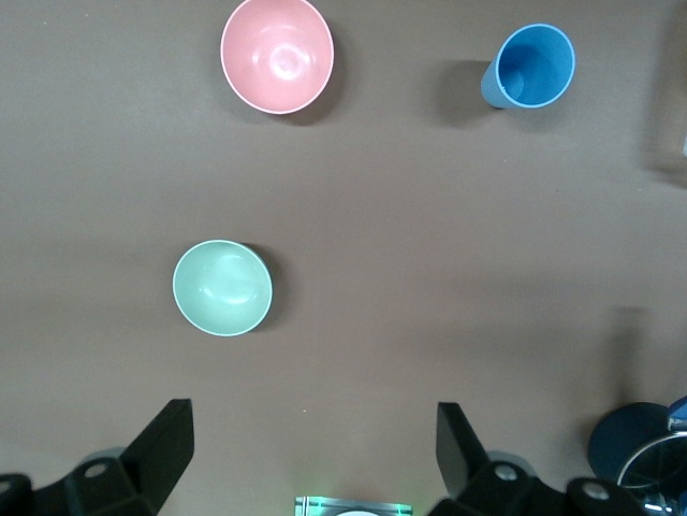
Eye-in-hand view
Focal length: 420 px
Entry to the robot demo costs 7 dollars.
How far is the spot at pixel 451,135 from where the picture was taken (m)?
Answer: About 0.554 m.
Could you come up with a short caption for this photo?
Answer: Colourful bowls and cups spread out beneath a robot's gripper.
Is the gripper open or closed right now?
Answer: The gripper is open, with its two black fingers wide apart.
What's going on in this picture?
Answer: A robot's open black gripper reaches in from the bottom over a plain greyish surface holding a pink bowl, a mint green bowl, a light blue cup and a dark blue mug-like container partly out of view.
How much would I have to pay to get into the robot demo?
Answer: 7 dollars
